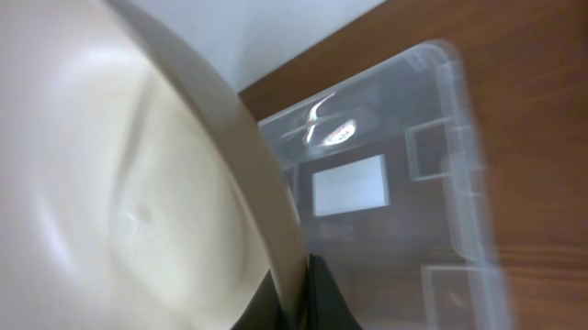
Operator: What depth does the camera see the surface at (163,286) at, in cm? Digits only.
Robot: 16.7
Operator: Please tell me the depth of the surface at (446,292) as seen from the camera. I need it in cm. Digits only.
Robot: 32.3
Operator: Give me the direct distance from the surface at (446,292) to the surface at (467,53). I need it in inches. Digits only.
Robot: 11.2
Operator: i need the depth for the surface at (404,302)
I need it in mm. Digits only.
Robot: 351
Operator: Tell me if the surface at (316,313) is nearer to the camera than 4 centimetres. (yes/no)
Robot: No.
